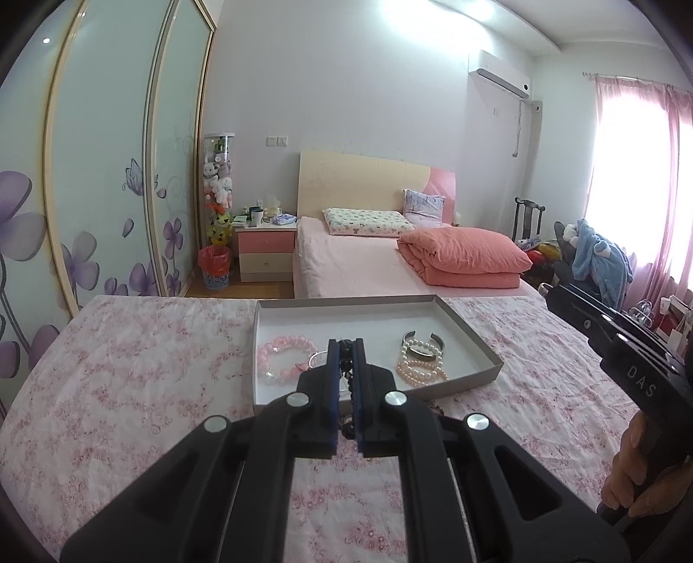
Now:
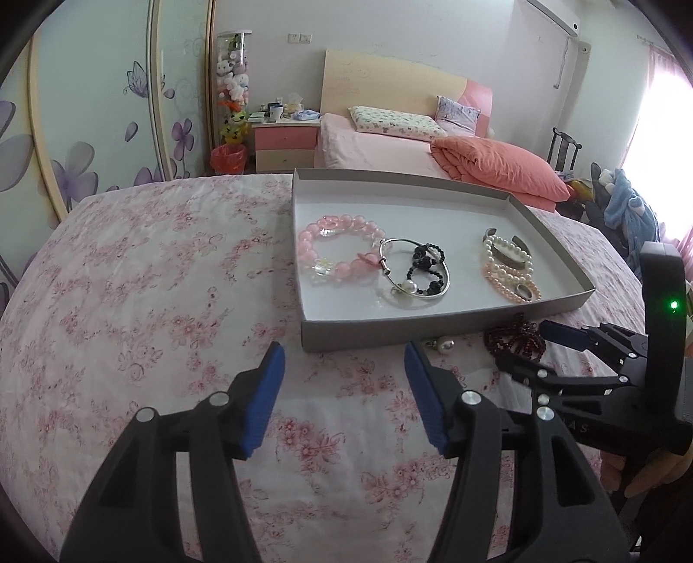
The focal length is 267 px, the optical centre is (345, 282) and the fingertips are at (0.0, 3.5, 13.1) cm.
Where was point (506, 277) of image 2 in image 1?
[415, 369]
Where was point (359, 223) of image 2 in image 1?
[301, 341]
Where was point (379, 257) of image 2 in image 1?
[308, 366]
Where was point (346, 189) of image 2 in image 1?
[297, 313]
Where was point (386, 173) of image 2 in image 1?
[328, 299]
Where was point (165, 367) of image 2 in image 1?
[175, 428]
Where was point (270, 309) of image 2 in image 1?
[239, 398]
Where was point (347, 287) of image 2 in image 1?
[288, 385]
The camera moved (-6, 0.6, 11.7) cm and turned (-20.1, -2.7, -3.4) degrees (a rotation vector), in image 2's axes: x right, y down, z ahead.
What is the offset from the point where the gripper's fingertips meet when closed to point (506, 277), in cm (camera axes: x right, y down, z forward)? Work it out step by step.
In image 1: (415, 369)
Lens distortion: too large to triangulate
Estimated depth ≈ 23.3 cm
Right of the camera ≈ 16.2 cm
Down from the camera ≈ -0.5 cm
Offset = (right, down, depth) − fingertips = (16.2, -0.5, 23.3) − (0.0, 3.5, 13.1) = (16.2, -4.0, 10.2) cm
Between the fingers? no
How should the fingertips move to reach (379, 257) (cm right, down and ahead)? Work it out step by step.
In image 1: (308, 366)
Lens distortion: small
With the camera's turn undone = (308, 366) rotated by (20.1, 2.7, 3.4) degrees = (320, 268)
Shift in x = 320 − 379 = -59 px
Pixels from centre = 320 − 345 = -25 px
Depth = (focal length × move right − pixels from centre × move ahead) / shift = (267 × (-6) − (-25) × 11.7) / (-59) = (-1602 − (-292.5)) / (-59) = -1309.5 / (-59) = 22.2 cm
Right of the camera = (x − centre x) × depth / focal length = (379 − 345) × 22.2 / 267 = 2.8 cm
Down from the camera = (y − centre y) × depth / focal length = (257 − 282) × 22.2 / 267 = -2.1 cm
Offset = (right, down, depth) − fingertips = (2.8, -2.1, 22.2) − (0.0, 3.5, 13.1) = (2.8, -5.6, 9.1) cm
Between the fingers? no
